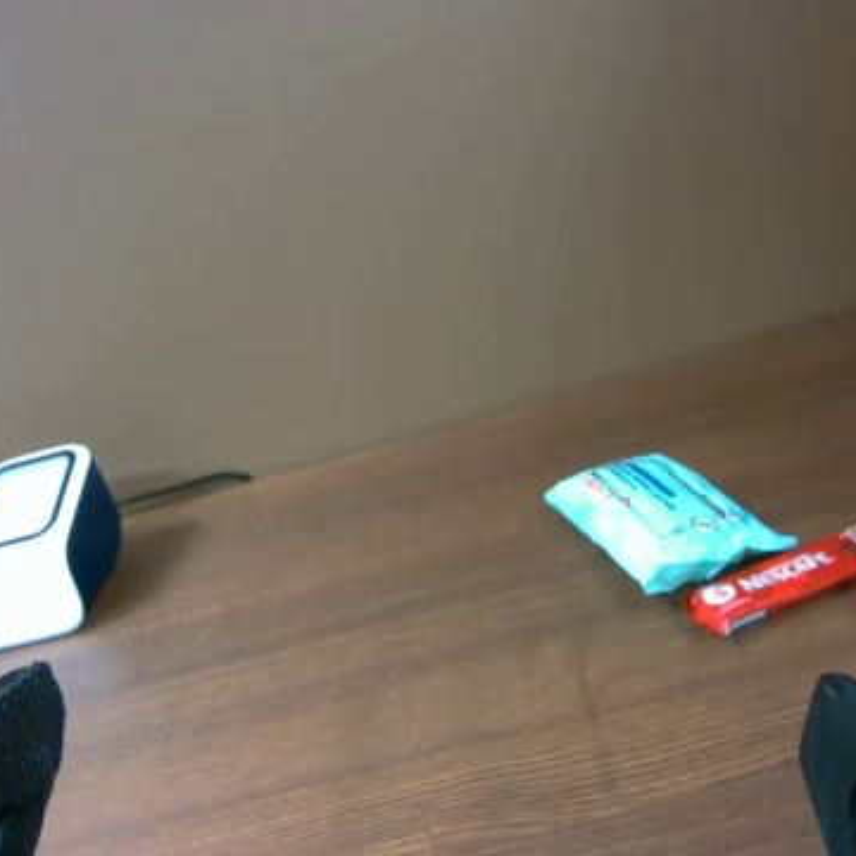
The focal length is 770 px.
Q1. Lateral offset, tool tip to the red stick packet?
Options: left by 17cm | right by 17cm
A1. right by 17cm

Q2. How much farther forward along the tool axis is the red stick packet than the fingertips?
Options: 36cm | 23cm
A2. 23cm

